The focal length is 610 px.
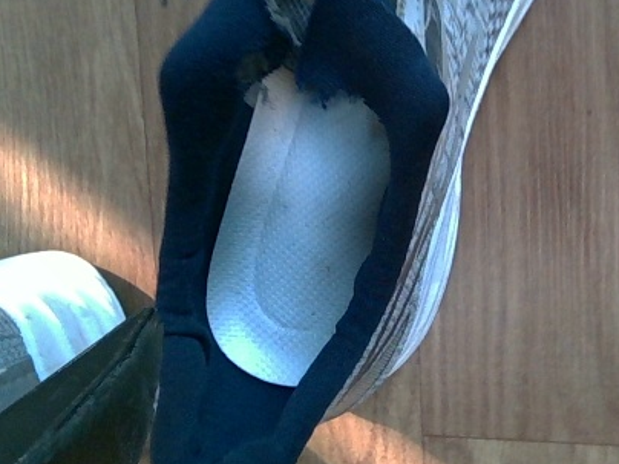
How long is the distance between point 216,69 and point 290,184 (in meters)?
0.07

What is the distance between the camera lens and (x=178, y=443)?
5.20 inches

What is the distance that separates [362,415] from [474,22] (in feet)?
0.52

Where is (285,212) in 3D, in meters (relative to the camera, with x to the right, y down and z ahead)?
(-0.007, -0.006, 0.183)

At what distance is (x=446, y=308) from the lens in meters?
0.23

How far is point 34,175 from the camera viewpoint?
0.897 ft

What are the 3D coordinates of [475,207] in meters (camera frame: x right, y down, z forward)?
(0.061, -0.009, 0.220)

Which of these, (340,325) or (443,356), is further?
(443,356)

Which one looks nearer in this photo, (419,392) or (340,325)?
(340,325)

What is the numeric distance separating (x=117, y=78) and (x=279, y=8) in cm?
15.3

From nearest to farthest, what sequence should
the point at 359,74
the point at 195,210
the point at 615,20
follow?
the point at 359,74 < the point at 195,210 < the point at 615,20

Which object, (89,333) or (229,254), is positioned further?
(89,333)

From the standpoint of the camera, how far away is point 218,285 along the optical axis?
0.570ft

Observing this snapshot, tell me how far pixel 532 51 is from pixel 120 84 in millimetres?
165

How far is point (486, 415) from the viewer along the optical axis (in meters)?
0.23

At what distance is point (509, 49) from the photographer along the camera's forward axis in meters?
0.21

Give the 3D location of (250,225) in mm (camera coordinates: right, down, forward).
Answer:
(-17, -2, 183)

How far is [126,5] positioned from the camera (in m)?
0.25

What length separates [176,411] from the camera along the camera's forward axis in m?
0.14

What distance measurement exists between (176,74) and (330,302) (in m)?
0.09

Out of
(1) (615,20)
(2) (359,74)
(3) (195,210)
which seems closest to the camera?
(2) (359,74)

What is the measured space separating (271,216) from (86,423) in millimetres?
109

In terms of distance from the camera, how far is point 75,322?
0.24 m
